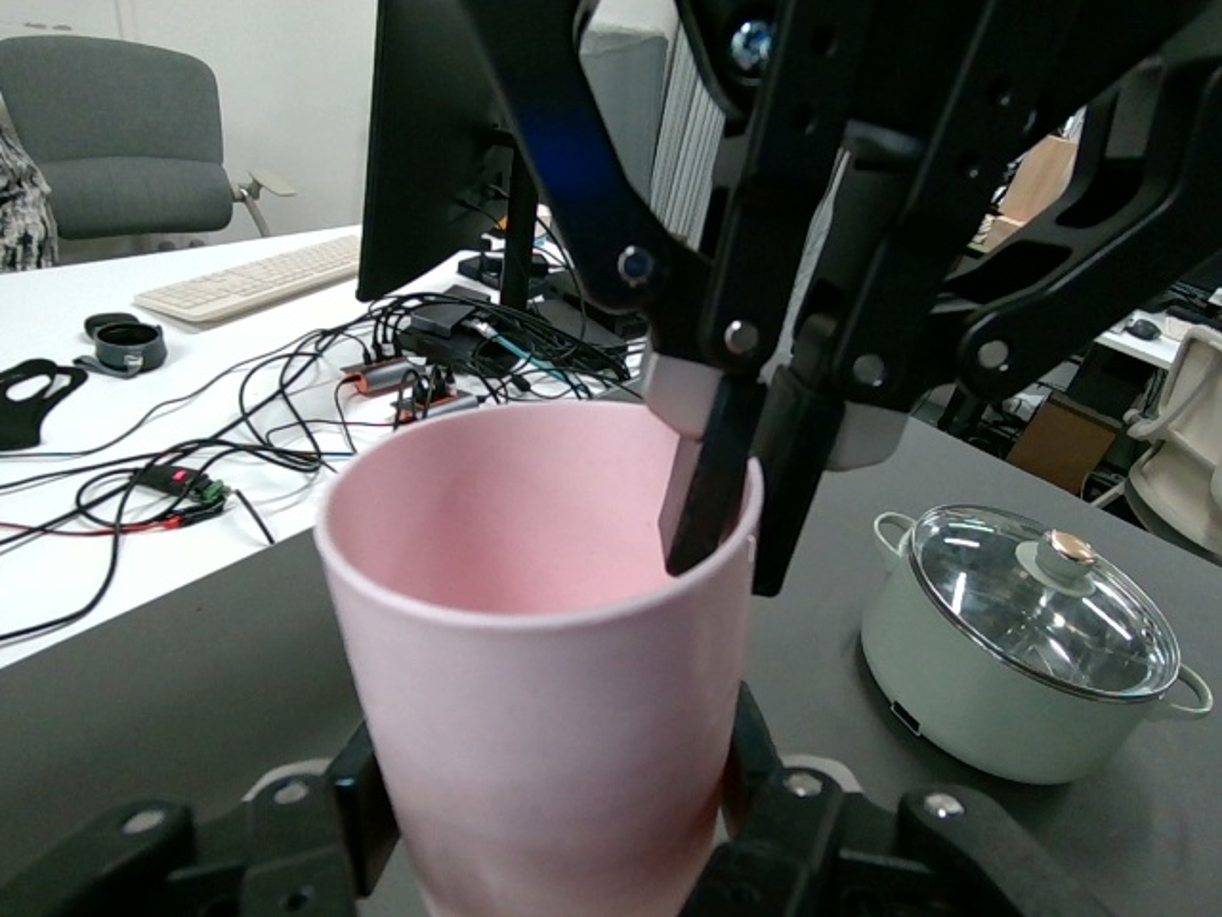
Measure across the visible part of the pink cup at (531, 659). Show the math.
Actual size ≈ 5.4 cm
Opposite edges: (350, 659), (741, 659)
Size in pixels = 741 − 350 = 391 px
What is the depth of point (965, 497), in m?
1.045
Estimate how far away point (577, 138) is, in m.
0.096
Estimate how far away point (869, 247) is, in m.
0.109
